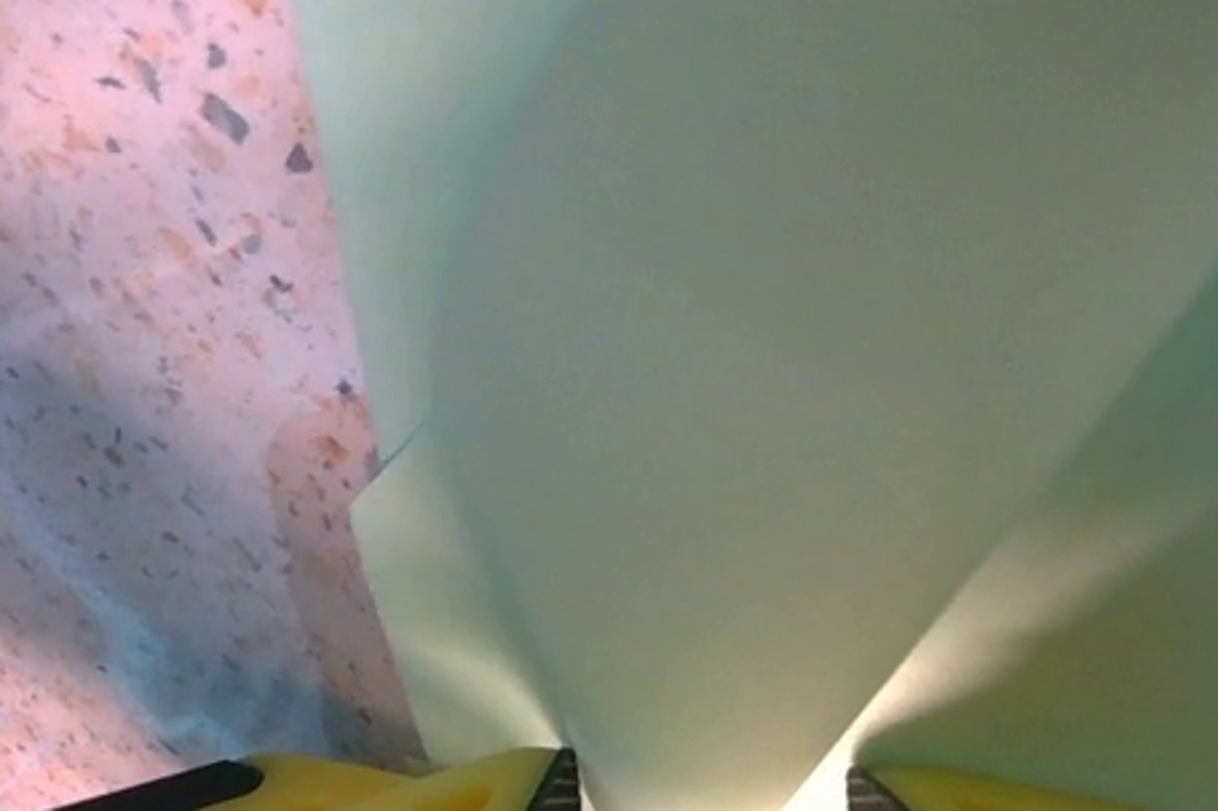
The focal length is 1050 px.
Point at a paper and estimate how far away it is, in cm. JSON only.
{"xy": [930, 84], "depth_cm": 5.5}
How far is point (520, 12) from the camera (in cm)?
6.5
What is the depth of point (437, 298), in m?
0.081
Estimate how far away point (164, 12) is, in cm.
8.0
